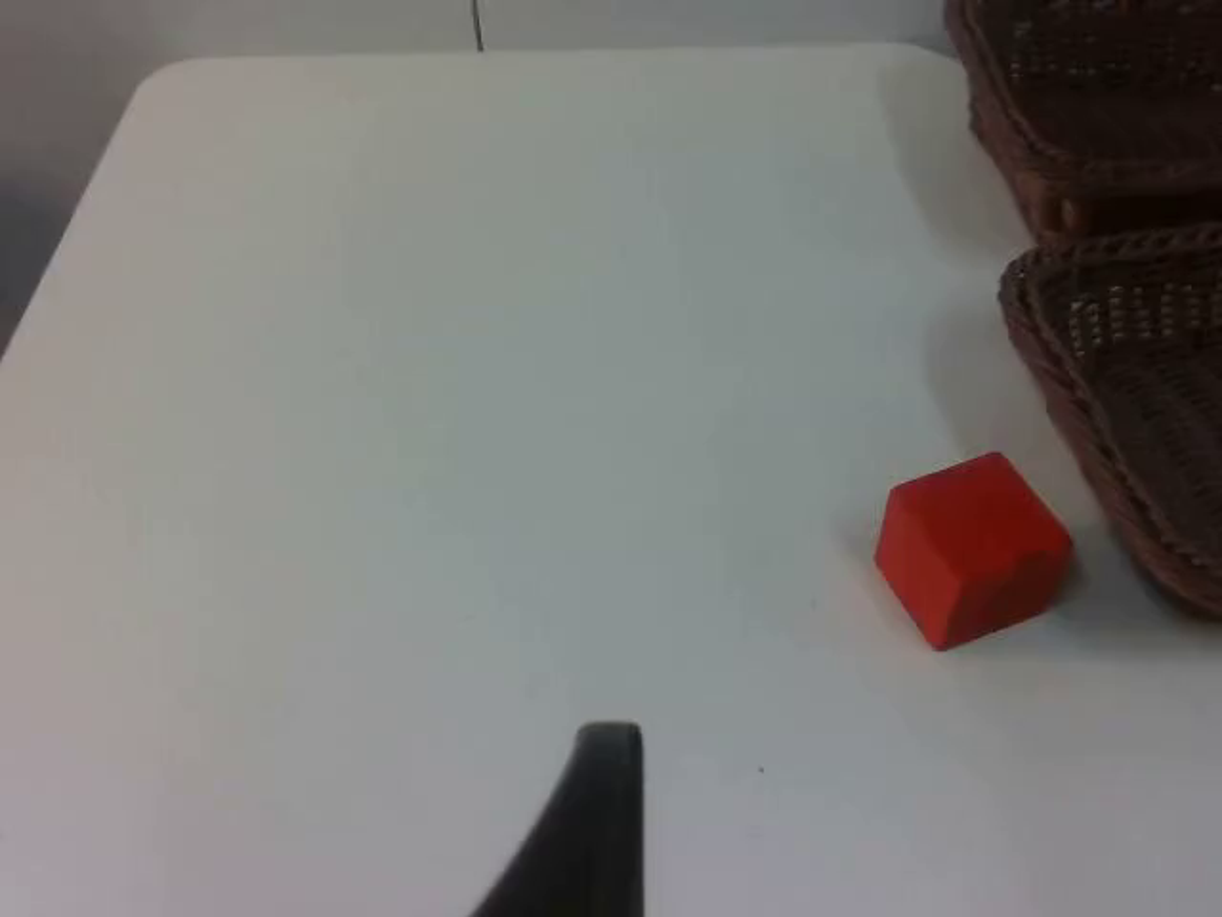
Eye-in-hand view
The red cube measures 2.7in across.
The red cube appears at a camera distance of 16.9in.
